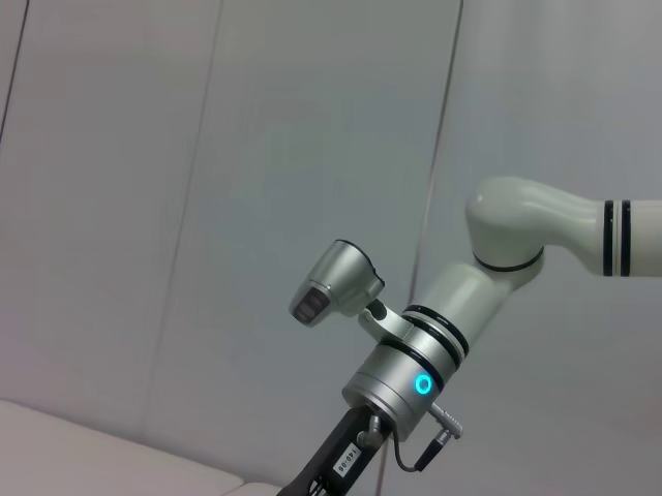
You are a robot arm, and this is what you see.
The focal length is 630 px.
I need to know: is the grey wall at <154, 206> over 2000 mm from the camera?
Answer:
no
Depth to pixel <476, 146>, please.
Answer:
The camera is 78.8 cm from pixel <476, 146>.
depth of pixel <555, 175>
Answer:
75.4 cm.
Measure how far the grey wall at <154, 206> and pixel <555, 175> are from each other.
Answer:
roughly 56.0 cm
